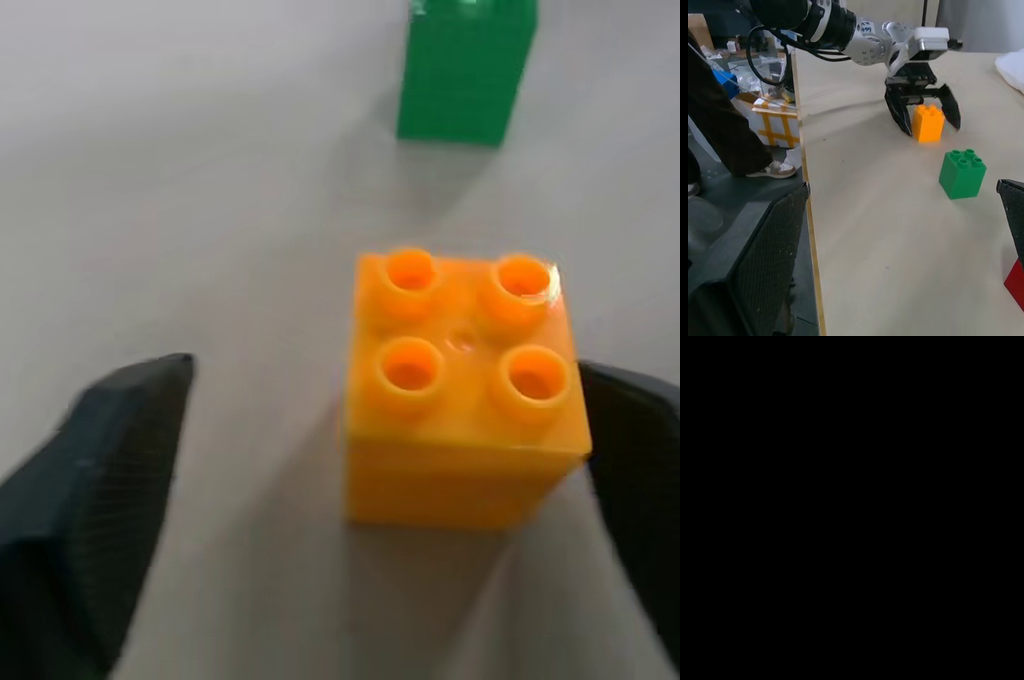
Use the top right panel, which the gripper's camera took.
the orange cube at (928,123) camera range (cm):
35
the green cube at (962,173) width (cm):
4
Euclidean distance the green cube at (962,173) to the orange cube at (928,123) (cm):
11
